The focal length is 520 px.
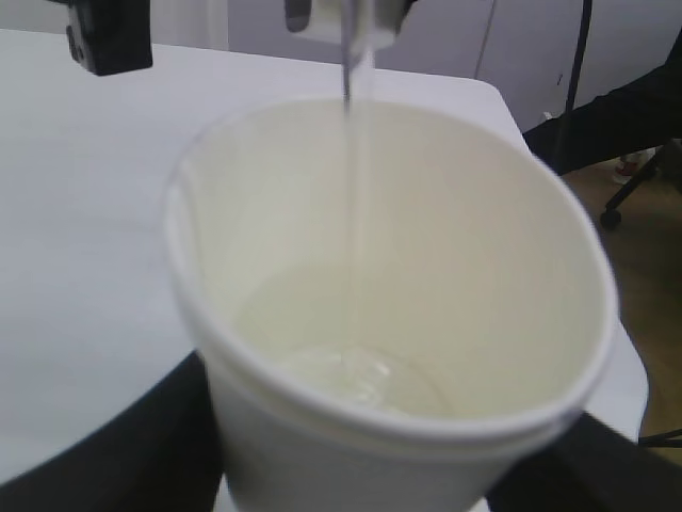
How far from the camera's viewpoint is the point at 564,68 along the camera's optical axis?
5.590 feet

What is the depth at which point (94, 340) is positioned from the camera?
0.24 metres

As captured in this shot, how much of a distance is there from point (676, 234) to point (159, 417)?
1995mm

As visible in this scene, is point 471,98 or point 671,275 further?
point 671,275

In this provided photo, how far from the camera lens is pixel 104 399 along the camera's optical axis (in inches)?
8.66

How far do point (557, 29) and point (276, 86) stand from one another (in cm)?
139.3

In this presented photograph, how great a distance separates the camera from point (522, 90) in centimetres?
173.3

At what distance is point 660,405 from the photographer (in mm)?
1169

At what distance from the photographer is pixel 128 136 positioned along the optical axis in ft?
1.34

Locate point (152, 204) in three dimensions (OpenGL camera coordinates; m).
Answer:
(-0.121, 0.022, -0.338)

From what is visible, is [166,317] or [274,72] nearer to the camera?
[166,317]

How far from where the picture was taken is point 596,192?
191.3 centimetres

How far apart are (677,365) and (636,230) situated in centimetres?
59.2

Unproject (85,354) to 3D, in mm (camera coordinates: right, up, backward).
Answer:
(-115, -52, -238)

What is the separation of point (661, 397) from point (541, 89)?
1014 mm

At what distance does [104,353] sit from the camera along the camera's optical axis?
23.9 cm

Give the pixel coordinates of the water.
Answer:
(357,364)

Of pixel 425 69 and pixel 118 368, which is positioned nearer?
pixel 118 368
